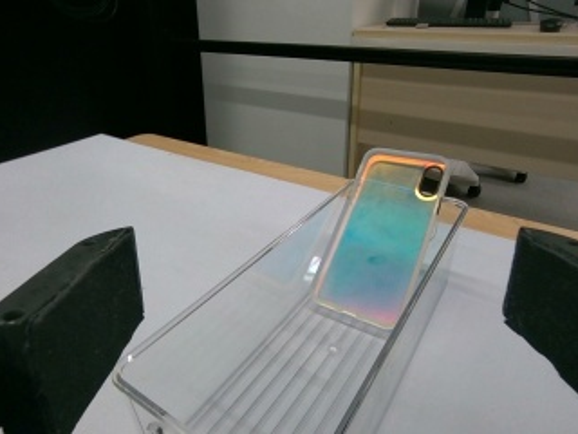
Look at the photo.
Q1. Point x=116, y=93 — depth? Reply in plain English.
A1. Looks like 4.7 ft.

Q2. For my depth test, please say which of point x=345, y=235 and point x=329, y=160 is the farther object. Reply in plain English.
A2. Point x=329, y=160 lies farther out.

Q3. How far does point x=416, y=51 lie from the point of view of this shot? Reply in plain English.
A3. Its depth is about 3.4 ft.

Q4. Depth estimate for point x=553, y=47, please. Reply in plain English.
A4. I'd estimate 3.5 ft.

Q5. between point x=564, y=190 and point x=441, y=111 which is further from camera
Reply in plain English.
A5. The farther one is point x=564, y=190.

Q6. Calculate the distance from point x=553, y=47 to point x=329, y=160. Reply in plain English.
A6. It comes to 2.8 ft.

